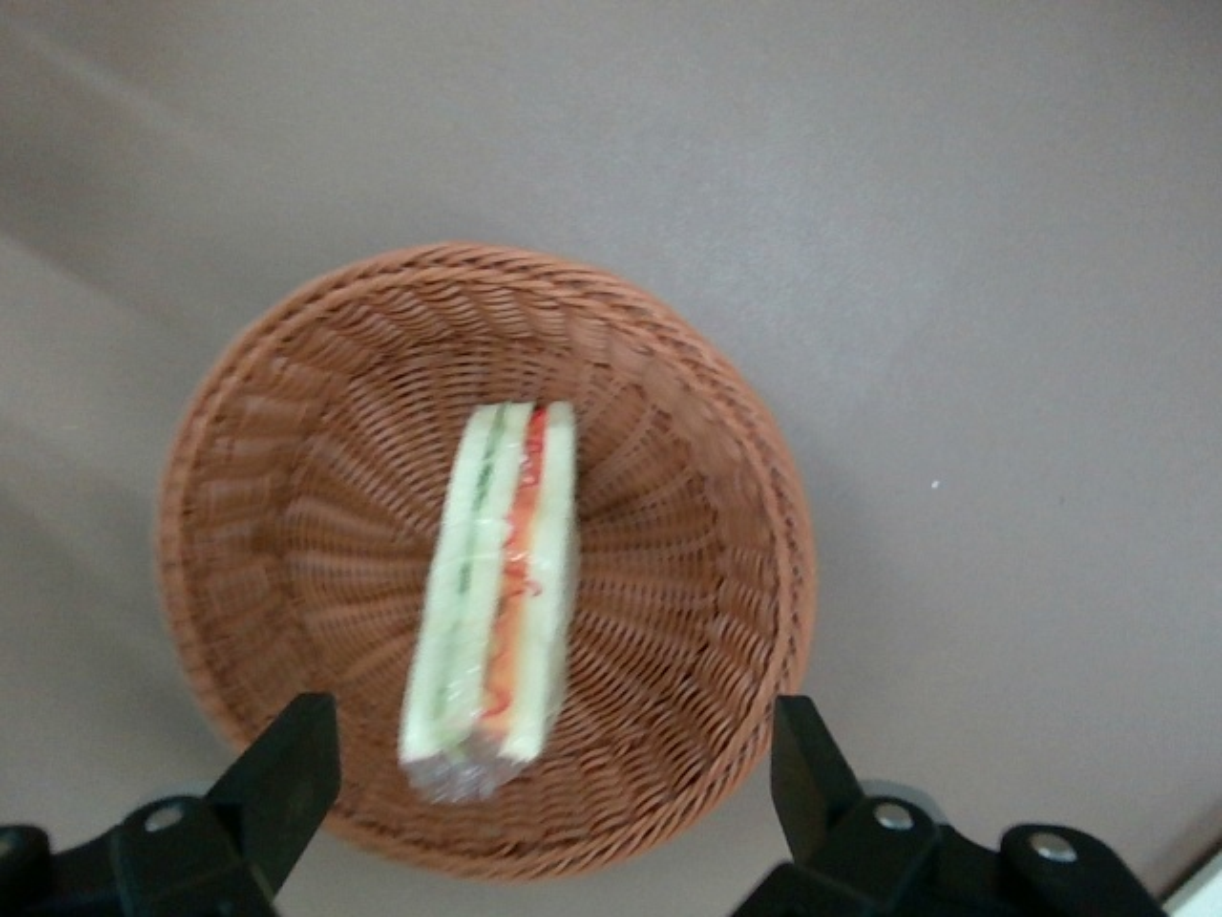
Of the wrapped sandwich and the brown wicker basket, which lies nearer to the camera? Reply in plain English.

The wrapped sandwich is closest.

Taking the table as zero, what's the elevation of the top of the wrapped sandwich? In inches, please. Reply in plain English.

Its top is 5.2 in up.

